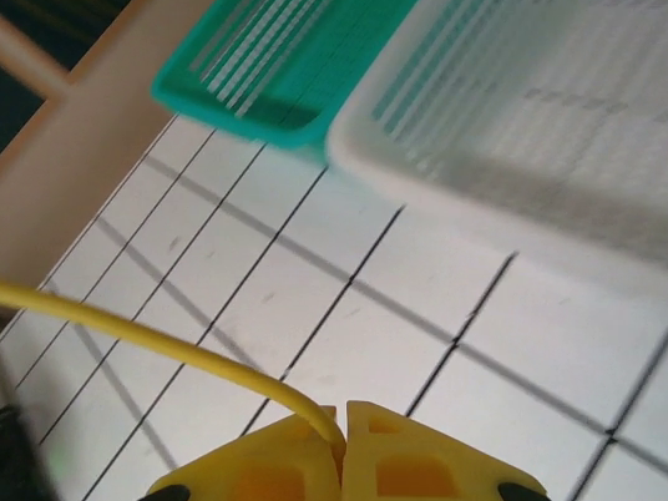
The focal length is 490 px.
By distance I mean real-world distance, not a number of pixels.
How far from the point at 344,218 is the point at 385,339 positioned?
0.12 metres

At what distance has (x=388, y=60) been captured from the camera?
325 millimetres

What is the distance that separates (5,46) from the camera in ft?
1.87

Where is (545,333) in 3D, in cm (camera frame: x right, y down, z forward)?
(12.7, 5.0, 29.7)

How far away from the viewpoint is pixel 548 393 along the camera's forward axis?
28.1 centimetres

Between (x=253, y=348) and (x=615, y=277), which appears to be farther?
(x=253, y=348)

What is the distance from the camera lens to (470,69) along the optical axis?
0.37m

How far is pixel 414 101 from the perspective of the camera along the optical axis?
0.34 m

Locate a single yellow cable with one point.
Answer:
(119, 320)

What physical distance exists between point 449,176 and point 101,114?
0.51m

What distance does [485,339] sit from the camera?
314 millimetres

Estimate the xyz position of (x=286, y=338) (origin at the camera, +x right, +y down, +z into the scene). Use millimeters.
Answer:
(-38, 70, 392)

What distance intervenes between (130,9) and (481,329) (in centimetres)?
61.0

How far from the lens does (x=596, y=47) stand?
14.61 inches

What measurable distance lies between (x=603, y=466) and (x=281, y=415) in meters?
0.21

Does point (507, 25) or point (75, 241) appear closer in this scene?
point (507, 25)

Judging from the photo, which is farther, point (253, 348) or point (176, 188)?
point (176, 188)

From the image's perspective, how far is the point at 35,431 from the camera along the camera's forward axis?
49.2 cm
